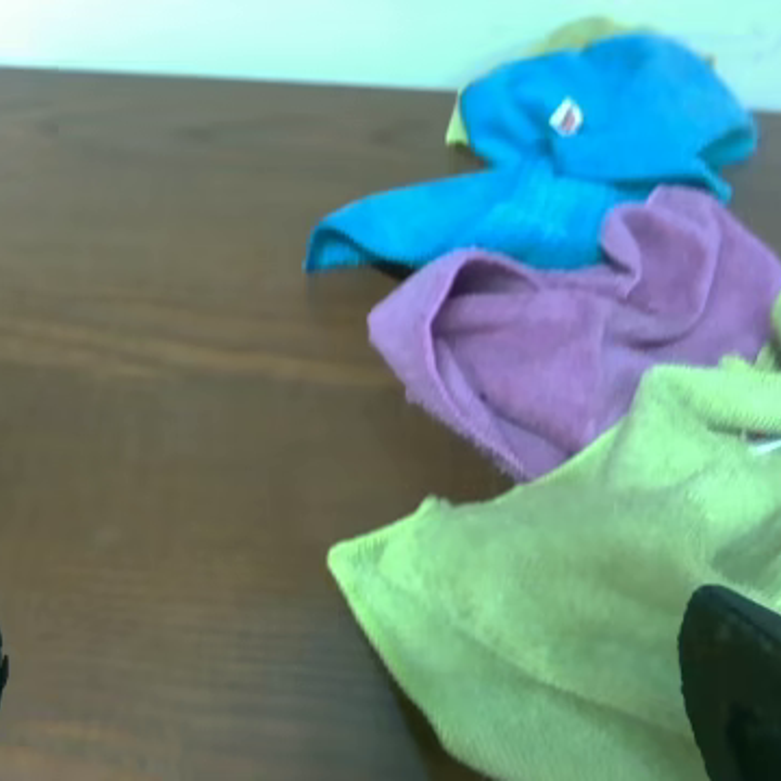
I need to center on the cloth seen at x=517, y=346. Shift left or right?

I'm going with right.

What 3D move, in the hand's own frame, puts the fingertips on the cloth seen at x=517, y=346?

Go 7.6 centimeters to the right, 3.3 centimeters down and 19.9 centimeters forward.

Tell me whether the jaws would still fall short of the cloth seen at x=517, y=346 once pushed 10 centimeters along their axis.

Yes.

